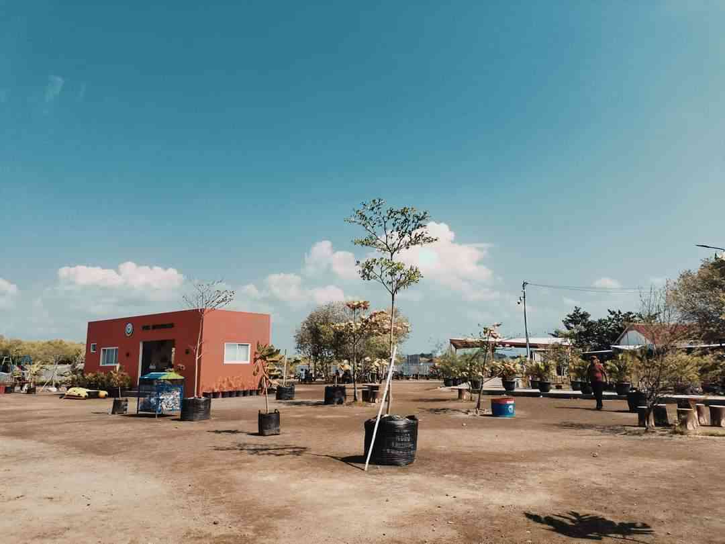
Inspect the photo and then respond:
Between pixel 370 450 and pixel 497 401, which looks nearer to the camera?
pixel 370 450

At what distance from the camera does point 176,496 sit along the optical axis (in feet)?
24.2

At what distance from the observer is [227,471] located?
902 centimetres

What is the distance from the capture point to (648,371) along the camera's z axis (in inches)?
589

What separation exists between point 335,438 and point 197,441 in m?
3.54

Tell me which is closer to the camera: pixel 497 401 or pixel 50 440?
pixel 50 440

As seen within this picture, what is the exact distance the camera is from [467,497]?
7332 mm

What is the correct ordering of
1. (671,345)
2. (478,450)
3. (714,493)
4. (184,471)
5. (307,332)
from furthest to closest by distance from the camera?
(307,332), (671,345), (478,450), (184,471), (714,493)

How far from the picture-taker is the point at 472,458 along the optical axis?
34.1 feet

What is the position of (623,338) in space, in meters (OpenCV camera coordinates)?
(31.71, 8.10, 59.12)

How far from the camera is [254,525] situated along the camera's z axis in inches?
238

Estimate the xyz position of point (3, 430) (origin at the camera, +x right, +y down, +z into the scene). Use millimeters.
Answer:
(-10967, 4852, 14898)

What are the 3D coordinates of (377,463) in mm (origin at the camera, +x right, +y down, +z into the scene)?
(297, 3759, 9594)

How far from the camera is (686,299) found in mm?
31656

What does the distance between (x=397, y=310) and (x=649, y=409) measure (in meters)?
41.9

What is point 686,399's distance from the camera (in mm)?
21375

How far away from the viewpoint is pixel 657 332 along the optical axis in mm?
14891

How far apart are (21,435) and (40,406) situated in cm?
1153

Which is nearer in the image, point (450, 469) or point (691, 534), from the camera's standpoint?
point (691, 534)

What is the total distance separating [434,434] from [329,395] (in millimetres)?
10689

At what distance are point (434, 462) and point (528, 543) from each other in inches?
178

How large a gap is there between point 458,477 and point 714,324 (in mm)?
29074

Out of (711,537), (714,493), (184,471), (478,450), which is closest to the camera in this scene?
(711,537)
